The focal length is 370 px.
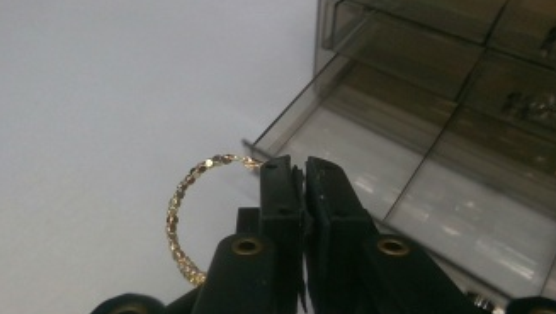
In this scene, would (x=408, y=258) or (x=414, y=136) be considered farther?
(x=414, y=136)

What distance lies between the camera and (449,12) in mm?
162

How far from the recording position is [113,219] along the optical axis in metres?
0.198

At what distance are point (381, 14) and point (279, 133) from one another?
0.282 ft

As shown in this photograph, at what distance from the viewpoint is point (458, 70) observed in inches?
6.89

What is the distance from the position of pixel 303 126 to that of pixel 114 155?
11.8cm

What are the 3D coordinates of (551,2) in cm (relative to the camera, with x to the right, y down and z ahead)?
(9.7, -5.5, 13.7)

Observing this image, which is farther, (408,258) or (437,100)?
(437,100)

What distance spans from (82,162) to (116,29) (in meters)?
0.138

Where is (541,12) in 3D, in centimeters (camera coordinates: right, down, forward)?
(9.6, -5.3, 14.1)

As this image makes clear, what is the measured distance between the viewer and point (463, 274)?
6.41 inches

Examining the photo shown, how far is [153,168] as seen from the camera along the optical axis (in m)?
0.218

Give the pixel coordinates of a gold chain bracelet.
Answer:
(184,213)

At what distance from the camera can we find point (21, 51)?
292 mm

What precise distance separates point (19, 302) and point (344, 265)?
0.177 meters

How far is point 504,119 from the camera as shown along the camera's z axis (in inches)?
6.85

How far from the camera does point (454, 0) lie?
158mm
